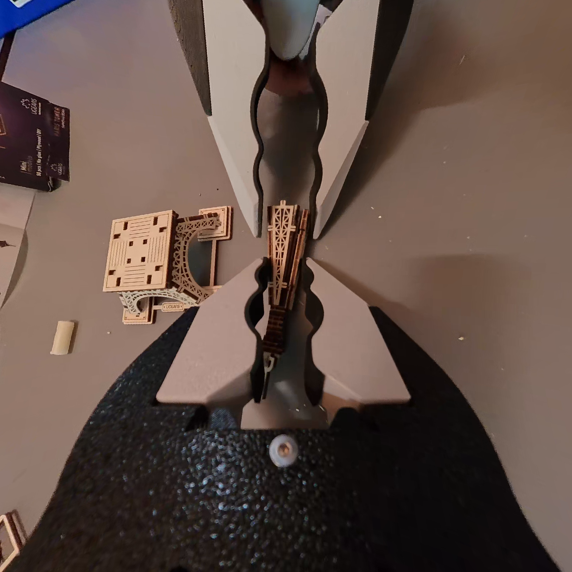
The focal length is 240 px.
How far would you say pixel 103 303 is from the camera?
7.52 inches

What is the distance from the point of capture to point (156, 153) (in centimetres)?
20.6

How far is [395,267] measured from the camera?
0.140 m

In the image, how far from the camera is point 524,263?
0.124 metres

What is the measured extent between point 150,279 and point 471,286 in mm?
178

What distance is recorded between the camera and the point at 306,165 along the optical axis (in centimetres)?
16.7

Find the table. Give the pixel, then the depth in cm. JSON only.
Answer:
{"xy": [464, 216], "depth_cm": 13.6}

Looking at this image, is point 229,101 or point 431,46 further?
point 431,46

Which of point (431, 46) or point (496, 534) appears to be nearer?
point (496, 534)

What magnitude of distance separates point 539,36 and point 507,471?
24.2 centimetres

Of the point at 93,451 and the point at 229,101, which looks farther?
the point at 229,101

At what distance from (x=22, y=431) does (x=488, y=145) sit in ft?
1.249

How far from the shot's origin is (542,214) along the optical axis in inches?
4.98

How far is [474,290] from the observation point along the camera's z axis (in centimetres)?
12.8

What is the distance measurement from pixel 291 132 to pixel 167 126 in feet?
0.378

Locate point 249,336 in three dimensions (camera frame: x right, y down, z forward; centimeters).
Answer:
(-1.3, 1.7, 8.2)

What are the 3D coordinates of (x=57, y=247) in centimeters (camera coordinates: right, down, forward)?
(-20.6, -3.5, 21.6)

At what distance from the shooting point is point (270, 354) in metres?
0.138
